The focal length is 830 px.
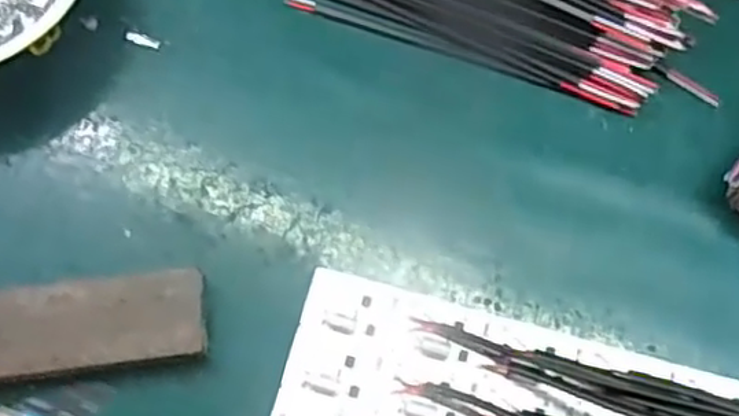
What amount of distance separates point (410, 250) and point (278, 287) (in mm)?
59

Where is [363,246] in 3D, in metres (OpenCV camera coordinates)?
(-0.002, 0.016, 0.367)

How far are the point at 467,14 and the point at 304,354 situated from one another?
0.176 m

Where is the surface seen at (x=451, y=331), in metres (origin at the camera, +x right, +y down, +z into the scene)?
(0.034, 0.051, 0.353)

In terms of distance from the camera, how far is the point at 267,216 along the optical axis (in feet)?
1.206

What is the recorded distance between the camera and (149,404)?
13.59 inches

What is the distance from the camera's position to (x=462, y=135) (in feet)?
1.268

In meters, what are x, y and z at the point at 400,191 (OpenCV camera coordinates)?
(0.014, -0.008, 0.377)

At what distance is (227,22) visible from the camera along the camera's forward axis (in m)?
0.396

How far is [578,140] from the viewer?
38.4 cm

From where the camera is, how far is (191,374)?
0.348m

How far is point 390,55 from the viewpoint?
0.398 metres

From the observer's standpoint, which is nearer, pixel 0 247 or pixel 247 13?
pixel 0 247

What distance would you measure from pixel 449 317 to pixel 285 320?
6.9 cm

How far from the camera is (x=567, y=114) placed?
0.389 m

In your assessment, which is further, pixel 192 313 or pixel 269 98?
pixel 269 98

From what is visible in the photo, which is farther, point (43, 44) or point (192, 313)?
point (43, 44)

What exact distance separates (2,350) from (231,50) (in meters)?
0.162

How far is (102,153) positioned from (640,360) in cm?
24.9

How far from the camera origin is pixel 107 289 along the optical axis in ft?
1.132
